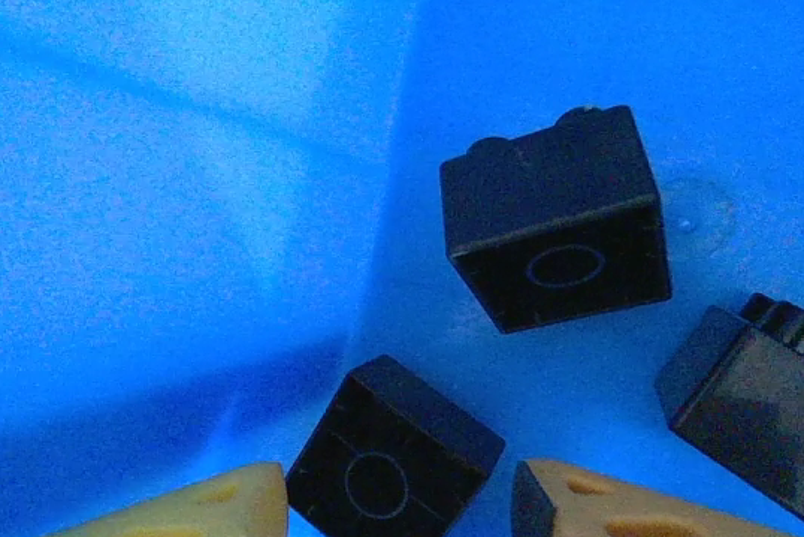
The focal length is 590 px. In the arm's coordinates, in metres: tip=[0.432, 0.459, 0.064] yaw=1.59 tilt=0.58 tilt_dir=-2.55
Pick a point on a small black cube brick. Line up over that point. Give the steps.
Small black cube brick: pixel (395, 459)
Going straight down, the gripper lands at: (427, 464)
Gap right in the picture ≈ -0.006 m
Gap up in the picture ≈ 0.001 m
Picture right, in the arm's axes = (cos(yaw), sin(yaw)) = (cos(1.59), sin(1.59)) = (-0.019, 1.000)
Picture up, in the arm's axes = (-sin(yaw), cos(yaw)) = (-1.000, -0.019)
Move = gap right × picture right + gap up × picture up = -0.006 × (-0.019, 1.000) + 0.001 × (-1.000, -0.019) = (-0.001, -0.006) m
Goal = tip + move = (0.432, 0.459) + (-0.001, -0.006) = (0.431, 0.453) m
Distance to move = √((-0.001)² + (-0.006)²) = 0.006 m
Lined up already (within 0.02 m)? 0.006 < 0.02, so yes
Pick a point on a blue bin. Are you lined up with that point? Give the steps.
Blue bin: pixel (193, 115)
Going straight down, the gripper lands at: (427, 464)
Gap right in the picture ≈ -0.019 m
Gap up in the picture ≈ 0.055 m
Picture right, in the arm's axes = (cos(yaw), sin(yaw)) = (cos(1.59), sin(1.59)) = (-0.019, 1.000)
Picture up, in the arm's axes = (-sin(yaw), cos(yaw)) = (-1.000, -0.019)
Move = gap right × picture right + gap up × picture up = -0.019 × (-0.019, 1.000) + 0.055 × (-1.000, -0.019) = (-0.055, -0.020) m
Goal = tip + move = (0.432, 0.459) + (-0.055, -0.020) = (0.377, 0.439) m
Distance to move = √((-0.055)² + (-0.020)²) = 0.059 m
Lined up (within 0.02 m)? 0.059 ≥ 0.02, so no
